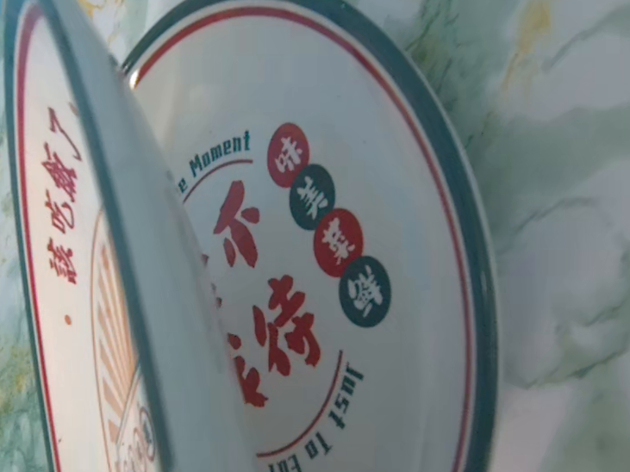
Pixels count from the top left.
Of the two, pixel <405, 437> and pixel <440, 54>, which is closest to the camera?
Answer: Pixel <405, 437>
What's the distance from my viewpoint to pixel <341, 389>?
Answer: 16.4 cm
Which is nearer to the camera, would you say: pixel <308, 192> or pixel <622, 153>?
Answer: Pixel <622, 153>
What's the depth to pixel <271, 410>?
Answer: 18.3 cm
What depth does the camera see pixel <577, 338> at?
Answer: 14.1 cm
